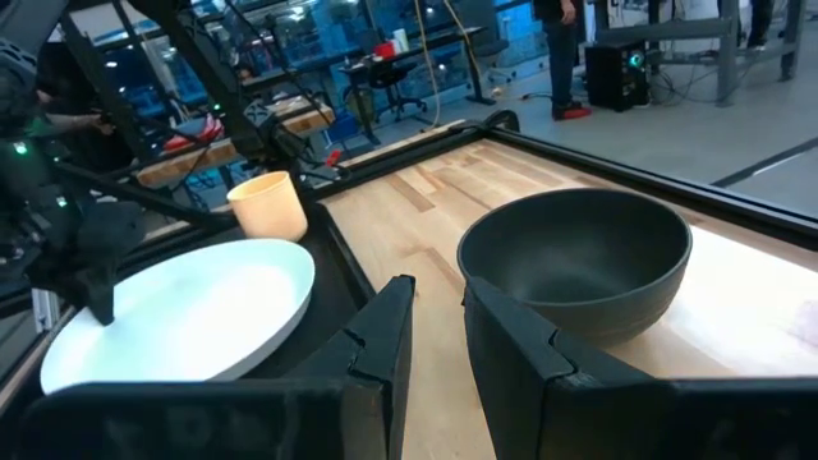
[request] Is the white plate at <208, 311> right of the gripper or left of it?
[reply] Left, no doubt.
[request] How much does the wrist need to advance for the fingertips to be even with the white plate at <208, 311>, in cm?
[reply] 32.1 centimeters in the pointing direction.
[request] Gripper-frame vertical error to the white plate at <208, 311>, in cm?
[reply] Shift 20.3 centimeters down.
